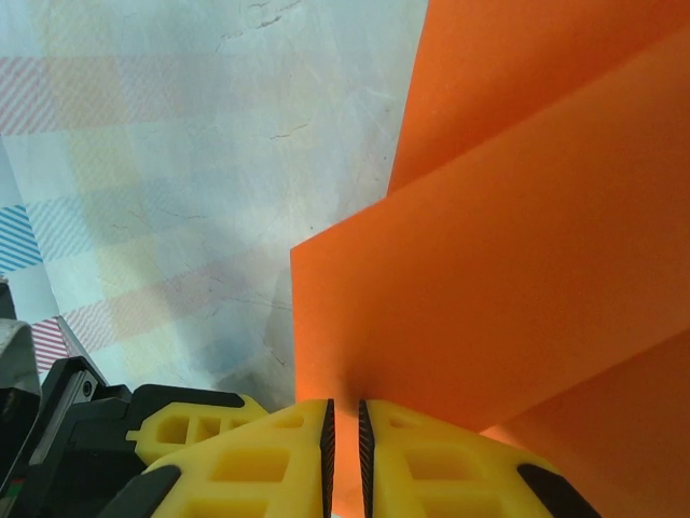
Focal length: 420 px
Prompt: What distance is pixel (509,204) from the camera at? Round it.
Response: Approximately 7 cm.

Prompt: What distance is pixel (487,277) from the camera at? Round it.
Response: Approximately 7 cm.

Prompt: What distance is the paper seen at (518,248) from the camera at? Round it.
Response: Approximately 7 cm.

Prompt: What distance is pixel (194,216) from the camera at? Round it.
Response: Approximately 17 cm.

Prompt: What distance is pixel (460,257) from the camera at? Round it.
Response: Approximately 7 cm.

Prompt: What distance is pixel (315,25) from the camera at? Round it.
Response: Approximately 9 cm.

